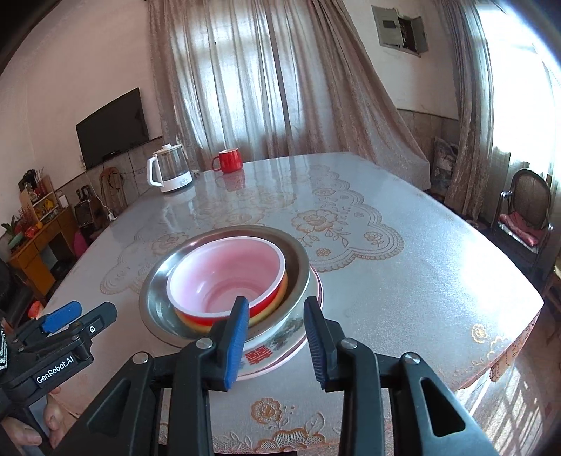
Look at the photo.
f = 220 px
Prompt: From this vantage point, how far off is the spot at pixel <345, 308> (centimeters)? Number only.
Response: 23.1

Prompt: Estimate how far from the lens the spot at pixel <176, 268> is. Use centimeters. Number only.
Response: 20.3

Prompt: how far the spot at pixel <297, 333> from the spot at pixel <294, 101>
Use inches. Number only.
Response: 77.0

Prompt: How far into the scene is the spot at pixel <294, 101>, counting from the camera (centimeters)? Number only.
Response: 158.8

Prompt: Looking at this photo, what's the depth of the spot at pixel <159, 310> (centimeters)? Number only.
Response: 17.9

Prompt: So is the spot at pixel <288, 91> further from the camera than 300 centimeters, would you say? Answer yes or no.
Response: no

